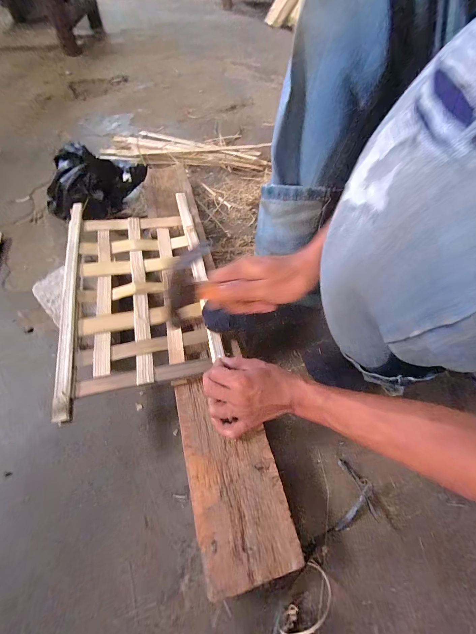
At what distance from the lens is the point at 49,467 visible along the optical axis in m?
0.360

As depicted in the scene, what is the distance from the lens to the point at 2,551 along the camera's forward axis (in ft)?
1.023

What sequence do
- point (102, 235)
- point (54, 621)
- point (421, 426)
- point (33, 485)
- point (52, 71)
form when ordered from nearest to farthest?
point (421, 426)
point (54, 621)
point (33, 485)
point (102, 235)
point (52, 71)

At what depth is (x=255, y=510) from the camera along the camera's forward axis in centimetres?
30.9

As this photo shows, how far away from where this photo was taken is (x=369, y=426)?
284mm

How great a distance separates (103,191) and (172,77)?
984 mm

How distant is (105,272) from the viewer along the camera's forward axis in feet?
1.483

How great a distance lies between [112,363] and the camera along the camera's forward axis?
14.65 inches

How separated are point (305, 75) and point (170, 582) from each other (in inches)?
23.92

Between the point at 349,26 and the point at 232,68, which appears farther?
the point at 232,68

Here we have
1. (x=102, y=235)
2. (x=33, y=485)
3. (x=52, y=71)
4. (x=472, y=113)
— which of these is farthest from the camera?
(x=52, y=71)

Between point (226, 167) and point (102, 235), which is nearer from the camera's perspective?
point (102, 235)

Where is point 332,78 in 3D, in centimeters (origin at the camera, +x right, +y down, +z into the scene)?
(10.5, -26.3, 28.8)

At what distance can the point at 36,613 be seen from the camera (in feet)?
0.943

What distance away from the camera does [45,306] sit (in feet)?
1.388

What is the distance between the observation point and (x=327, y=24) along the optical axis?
0.266 meters

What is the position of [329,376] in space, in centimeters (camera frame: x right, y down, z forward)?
(15.6, 10.2, 44.5)

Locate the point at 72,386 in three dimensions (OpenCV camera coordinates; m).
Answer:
(-0.217, 0.092, 0.342)

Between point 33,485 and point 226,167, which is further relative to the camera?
point 226,167

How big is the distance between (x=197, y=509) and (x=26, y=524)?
0.222 metres

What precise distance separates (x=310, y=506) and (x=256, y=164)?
2.701ft

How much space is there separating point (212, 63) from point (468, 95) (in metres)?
1.665

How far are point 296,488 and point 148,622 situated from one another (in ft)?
0.719
